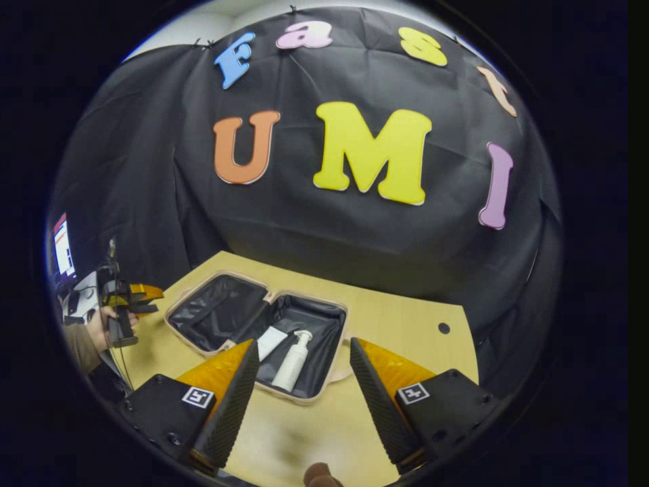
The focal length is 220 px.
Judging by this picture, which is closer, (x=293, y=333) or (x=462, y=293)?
(x=293, y=333)

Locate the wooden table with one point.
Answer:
(405, 325)

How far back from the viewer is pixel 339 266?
2.660 ft

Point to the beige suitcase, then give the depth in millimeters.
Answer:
(332, 312), 598 millimeters

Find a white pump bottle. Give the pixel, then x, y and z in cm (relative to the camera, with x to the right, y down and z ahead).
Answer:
[291,365], at (-6.5, 30.0, 41.4)

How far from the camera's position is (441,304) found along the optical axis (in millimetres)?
729

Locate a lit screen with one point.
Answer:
(62, 247)

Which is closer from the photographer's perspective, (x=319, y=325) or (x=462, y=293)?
(x=319, y=325)

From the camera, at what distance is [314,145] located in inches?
26.23

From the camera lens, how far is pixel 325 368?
431 mm

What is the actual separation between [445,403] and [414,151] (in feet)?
2.337

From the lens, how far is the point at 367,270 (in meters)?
0.791

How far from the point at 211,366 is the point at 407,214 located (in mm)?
697

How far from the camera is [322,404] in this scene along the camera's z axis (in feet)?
1.180

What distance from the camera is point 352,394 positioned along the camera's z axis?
0.391m

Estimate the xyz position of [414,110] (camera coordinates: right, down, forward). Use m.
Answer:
(0.296, -0.479, 0.541)

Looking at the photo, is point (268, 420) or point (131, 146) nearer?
point (268, 420)

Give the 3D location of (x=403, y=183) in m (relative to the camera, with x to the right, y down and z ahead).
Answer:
(0.252, -0.216, 0.649)

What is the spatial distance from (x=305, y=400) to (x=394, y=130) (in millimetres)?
836

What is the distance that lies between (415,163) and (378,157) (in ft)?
0.387

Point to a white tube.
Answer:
(272,340)

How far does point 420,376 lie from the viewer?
8.8 cm
